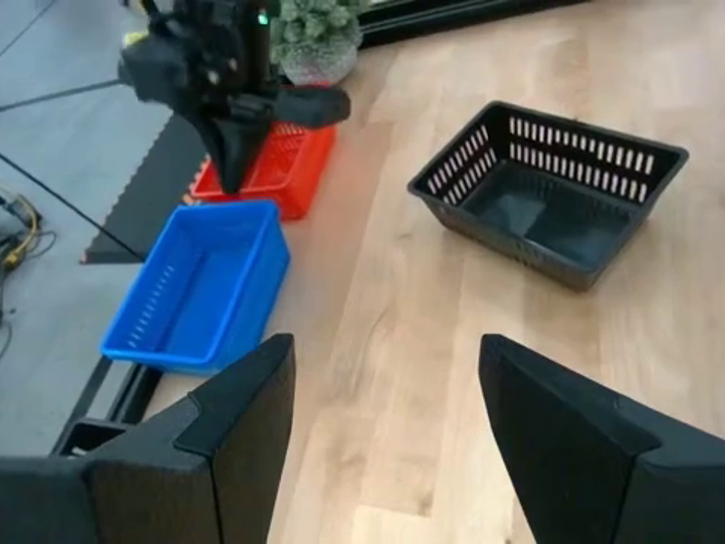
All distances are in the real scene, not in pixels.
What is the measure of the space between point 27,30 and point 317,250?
556.6cm

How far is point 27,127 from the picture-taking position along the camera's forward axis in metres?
3.216

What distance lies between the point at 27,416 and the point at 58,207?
1.251 meters

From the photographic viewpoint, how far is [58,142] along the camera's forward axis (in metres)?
2.903

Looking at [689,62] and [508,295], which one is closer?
[508,295]

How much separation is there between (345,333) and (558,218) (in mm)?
189

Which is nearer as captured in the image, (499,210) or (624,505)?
(624,505)

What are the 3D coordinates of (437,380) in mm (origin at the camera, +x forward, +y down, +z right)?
(342, 75, 52)

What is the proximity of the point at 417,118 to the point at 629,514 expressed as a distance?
497mm

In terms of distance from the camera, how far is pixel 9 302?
213.0 centimetres

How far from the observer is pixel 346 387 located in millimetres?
362

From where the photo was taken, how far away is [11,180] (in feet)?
9.194

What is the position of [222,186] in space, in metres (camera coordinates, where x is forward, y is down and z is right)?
(0.401, -0.070, -0.115)

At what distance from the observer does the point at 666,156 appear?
325 millimetres

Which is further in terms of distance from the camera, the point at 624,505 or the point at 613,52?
the point at 613,52

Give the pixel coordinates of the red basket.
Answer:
[271,160]

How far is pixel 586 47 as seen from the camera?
19.38 inches

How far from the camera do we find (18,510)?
0.035 metres
